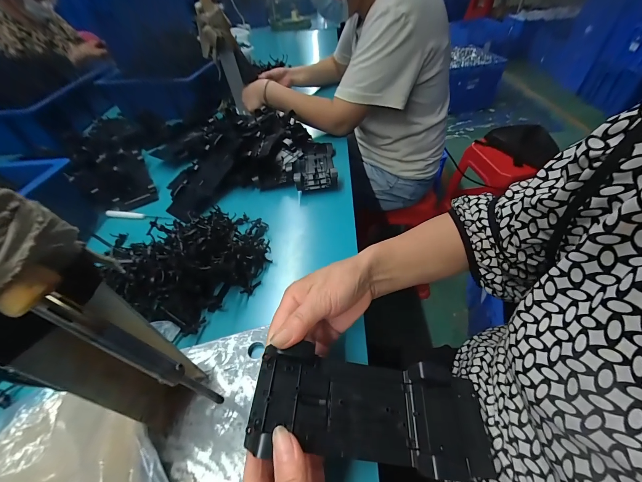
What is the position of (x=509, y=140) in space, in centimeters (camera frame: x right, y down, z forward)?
(70.1, -37.2, 100.9)

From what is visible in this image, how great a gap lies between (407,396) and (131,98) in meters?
1.09

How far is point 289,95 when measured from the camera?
0.63 m

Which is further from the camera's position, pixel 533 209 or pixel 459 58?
pixel 459 58

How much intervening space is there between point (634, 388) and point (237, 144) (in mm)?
570

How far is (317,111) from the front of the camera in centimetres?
64.1

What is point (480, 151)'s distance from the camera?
1080 mm

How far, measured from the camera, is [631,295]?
178 mm

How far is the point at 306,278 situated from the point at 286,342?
0.07 meters

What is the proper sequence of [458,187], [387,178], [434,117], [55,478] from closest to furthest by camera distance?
[55,478]
[434,117]
[387,178]
[458,187]

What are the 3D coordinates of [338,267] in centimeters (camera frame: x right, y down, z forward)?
(1.7, 2.6, 26.5)

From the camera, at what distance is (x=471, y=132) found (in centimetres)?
212.7

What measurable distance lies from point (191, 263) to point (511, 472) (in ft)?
1.27

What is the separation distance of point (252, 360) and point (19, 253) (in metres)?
0.22

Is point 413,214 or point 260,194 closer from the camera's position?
point 260,194

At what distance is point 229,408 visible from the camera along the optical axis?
10.33 inches

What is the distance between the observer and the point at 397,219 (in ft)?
2.94

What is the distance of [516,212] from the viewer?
0.27 m

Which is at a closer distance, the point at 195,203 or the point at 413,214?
the point at 195,203

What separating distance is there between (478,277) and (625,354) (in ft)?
0.57

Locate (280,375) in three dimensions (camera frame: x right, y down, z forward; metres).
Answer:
(-0.034, 0.112, 0.227)

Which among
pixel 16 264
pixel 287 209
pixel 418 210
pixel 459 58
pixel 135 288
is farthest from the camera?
pixel 459 58

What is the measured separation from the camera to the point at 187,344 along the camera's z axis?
32.2cm
